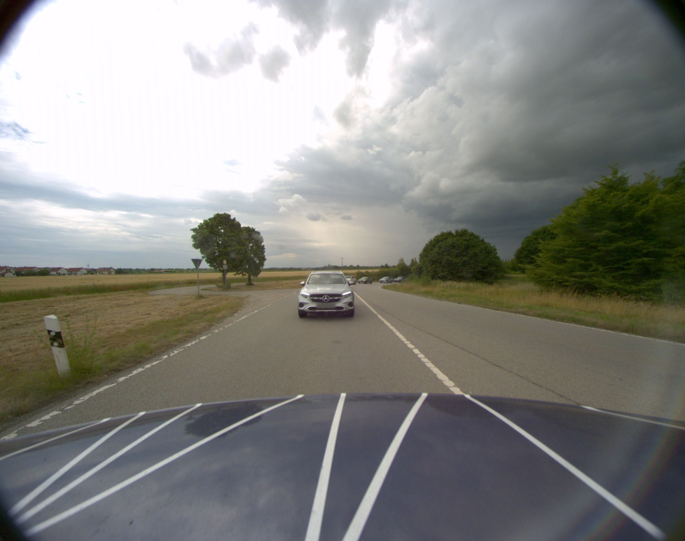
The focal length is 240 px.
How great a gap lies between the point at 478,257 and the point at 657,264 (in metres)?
17.7

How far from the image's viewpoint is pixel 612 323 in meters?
7.03

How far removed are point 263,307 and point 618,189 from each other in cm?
1869

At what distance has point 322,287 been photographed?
8775 millimetres

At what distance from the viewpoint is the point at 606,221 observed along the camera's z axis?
12.0 metres

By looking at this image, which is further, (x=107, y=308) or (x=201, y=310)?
(x=107, y=308)

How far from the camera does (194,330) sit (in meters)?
7.00

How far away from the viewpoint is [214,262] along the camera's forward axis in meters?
26.7

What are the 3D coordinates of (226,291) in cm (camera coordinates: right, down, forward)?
(-1189, 184, 2437)

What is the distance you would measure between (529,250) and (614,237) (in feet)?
128

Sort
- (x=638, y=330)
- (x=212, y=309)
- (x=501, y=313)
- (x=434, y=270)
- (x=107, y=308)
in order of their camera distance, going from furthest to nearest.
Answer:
(x=434, y=270)
(x=107, y=308)
(x=212, y=309)
(x=501, y=313)
(x=638, y=330)

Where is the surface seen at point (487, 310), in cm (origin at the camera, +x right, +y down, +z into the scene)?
(635, 166, 1062)

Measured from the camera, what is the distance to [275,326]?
24.5ft

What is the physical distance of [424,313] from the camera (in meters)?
9.65

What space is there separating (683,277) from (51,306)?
3106 centimetres

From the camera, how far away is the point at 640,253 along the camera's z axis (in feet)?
37.9

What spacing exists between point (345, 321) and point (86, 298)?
21029 millimetres

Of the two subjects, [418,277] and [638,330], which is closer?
[638,330]

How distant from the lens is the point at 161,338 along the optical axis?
656 centimetres

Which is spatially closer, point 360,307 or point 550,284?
point 360,307

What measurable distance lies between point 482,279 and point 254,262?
93.4 ft

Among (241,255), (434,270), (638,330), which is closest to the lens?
(638,330)

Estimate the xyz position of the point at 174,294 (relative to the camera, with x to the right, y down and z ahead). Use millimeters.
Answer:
(-15464, 1911, 21993)
